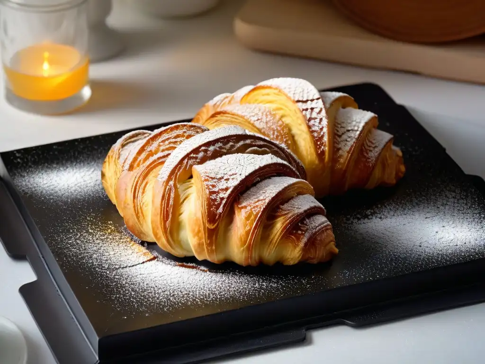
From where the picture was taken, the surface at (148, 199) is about 664 mm away.
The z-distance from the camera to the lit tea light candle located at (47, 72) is 816 mm.
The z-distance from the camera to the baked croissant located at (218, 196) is 641 mm.
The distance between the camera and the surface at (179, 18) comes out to 1017 mm.
